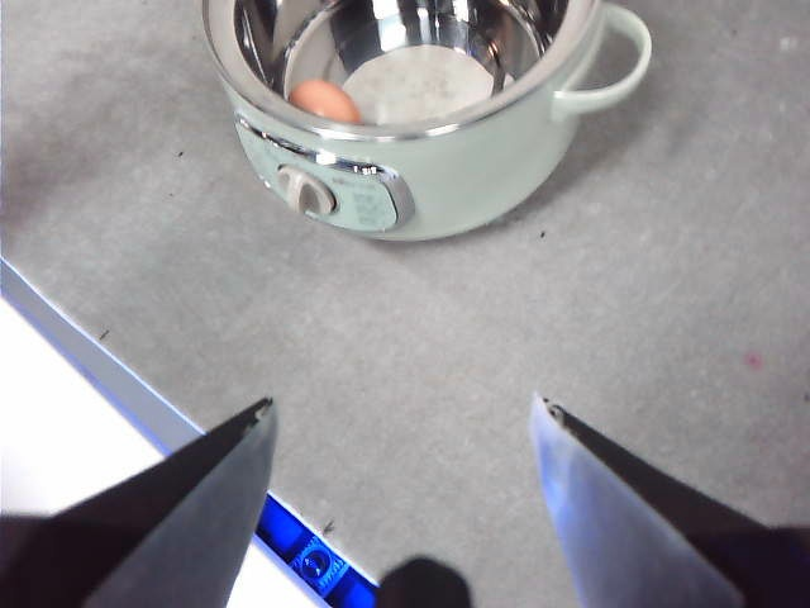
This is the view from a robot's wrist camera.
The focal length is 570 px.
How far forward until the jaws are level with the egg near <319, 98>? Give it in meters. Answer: About 0.284 meters, forward only.
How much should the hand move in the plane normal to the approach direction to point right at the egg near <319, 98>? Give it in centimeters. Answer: To line the gripper up with the egg near <319, 98> in its own frame, it should move 6.2 centimeters to the left and 6.1 centimeters up.
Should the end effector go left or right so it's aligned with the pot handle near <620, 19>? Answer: The pot handle near <620, 19>? right.
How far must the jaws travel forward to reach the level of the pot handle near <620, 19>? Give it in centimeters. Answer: About 24.7 centimeters, forward only.
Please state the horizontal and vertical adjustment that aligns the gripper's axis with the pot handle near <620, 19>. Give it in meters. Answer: Move the gripper 0.118 meters to the right and 0.104 meters up.
